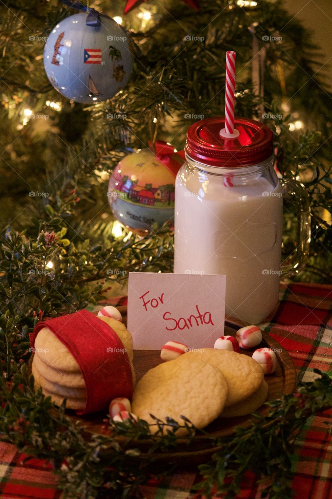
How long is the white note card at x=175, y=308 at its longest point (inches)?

3.1

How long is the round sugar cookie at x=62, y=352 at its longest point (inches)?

2.7

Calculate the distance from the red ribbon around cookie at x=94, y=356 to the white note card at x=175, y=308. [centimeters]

12.3

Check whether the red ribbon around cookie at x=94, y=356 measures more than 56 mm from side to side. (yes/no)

No

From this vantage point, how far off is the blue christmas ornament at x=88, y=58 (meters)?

0.748

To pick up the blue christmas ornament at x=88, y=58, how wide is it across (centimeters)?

7.8

